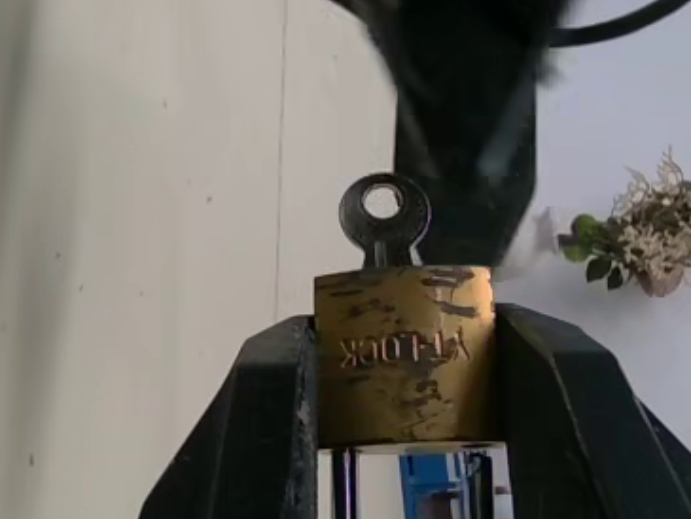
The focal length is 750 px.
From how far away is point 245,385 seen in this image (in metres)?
0.077

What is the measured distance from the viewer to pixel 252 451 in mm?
69

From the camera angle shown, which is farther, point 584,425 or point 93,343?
point 93,343

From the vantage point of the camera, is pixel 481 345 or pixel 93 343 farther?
pixel 93 343

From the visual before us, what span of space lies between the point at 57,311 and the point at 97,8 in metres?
0.124

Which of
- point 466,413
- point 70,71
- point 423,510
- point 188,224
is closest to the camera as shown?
point 466,413

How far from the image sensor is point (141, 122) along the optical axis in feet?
0.982

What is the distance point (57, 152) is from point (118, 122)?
0.043 metres

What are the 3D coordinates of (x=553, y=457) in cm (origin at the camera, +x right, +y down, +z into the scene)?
(2.0, 1.9, 7.3)

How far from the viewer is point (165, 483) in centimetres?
6.8

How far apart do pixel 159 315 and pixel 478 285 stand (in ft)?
0.697

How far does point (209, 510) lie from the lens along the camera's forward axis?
0.212 feet

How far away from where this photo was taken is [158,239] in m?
0.297

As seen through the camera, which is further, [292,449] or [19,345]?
[19,345]

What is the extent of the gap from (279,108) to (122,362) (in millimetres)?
245

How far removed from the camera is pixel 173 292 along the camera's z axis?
30.2 cm

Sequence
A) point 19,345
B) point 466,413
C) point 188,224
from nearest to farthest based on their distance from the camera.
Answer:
1. point 466,413
2. point 19,345
3. point 188,224

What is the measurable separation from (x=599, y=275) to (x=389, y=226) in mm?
690

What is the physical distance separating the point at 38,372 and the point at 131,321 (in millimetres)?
54

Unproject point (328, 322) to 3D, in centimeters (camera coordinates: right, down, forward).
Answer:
(-0.2, 0.8, 9.5)

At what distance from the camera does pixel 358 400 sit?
0.304ft

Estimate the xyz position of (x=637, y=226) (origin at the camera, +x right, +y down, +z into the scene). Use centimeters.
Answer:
(28.3, -3.2, 72.6)

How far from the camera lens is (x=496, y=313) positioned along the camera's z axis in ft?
0.320
